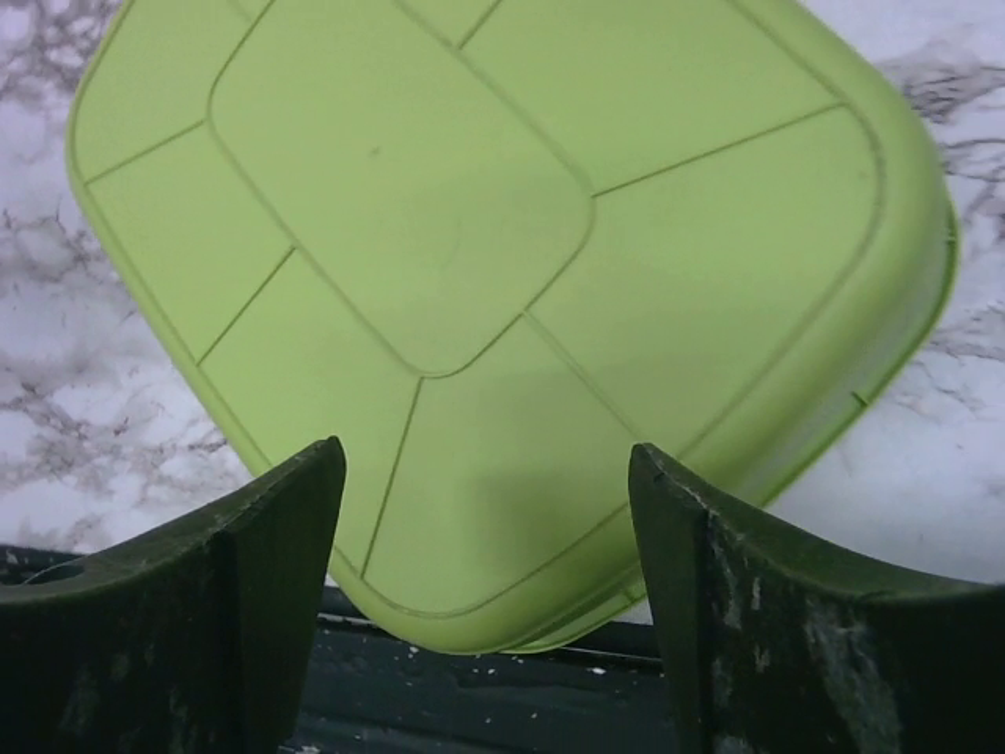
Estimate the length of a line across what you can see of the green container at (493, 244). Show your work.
Real size ≈ 29.6 cm
Edge pixels: (154, 326), (930, 326)
Size in pixels = 930 - 154 = 776 px
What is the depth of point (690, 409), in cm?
17.4
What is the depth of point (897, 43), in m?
0.230
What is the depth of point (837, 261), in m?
0.162
